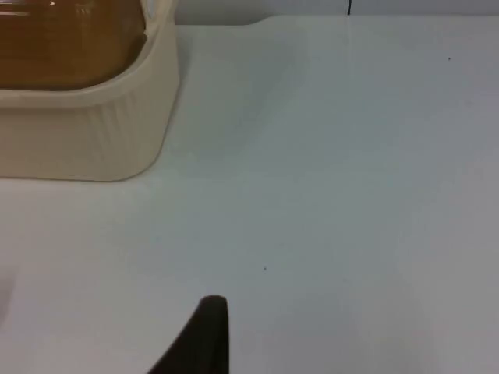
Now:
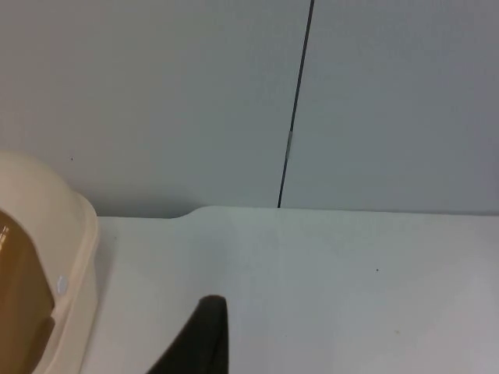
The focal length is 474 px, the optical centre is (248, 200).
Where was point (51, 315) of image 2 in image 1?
[144, 32]
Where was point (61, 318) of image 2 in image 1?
[151, 34]
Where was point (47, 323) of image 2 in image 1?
[141, 39]
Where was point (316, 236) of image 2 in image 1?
[387, 36]
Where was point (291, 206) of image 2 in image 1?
[360, 13]
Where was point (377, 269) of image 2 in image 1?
[449, 59]
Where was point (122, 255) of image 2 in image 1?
[199, 51]
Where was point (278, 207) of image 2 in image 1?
[348, 14]
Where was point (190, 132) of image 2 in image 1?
out of view
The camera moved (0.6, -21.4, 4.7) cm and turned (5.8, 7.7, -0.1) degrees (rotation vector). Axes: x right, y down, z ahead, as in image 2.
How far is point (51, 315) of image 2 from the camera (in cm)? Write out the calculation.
Match in image 1: (144, 32)
Lens distortion: small
Corrected for the turn = (144, 32) rotated by (-5.8, -7.7, 0.1) degrees = (79, 79)
Disparity in y = 79 - 315 = -236 px
Pixels from centre = 79 - 200 = -121 px
Depth = (focal length × move down - pixels from centre × move ahead) / disparity = (474 × (-21.4) - (-121) × 4.7) / (-236) = (-10143.6 - (-568.7)) / (-236) = -9574.9 / (-236) = 40.6 cm
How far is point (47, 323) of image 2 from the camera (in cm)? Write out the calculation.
Match in image 1: (141, 39)
Lens distortion: small
Corrected for the turn = (141, 39) rotated by (-5.8, -7.7, 0.1) degrees = (76, 85)
Disparity in y = 85 - 323 = -238 px
Pixels from centre = 85 - 200 = -115 px
Depth = (focal length × move down - pixels from centre × move ahead) / disparity = (474 × (-21.4) - (-115) × 4.7) / (-238) = (-10143.6 - (-540.5)) / (-238) = -9603.1 / (-238) = 40.3 cm
